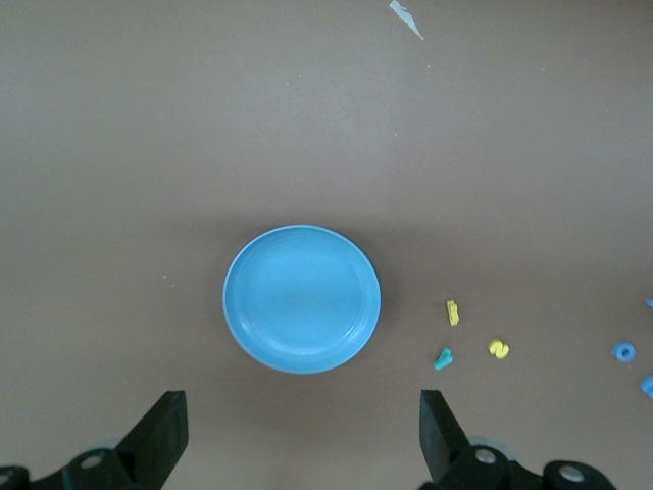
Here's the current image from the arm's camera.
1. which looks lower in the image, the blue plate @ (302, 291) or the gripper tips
the gripper tips
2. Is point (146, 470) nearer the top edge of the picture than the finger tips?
no
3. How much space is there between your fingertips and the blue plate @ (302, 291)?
14.0 in
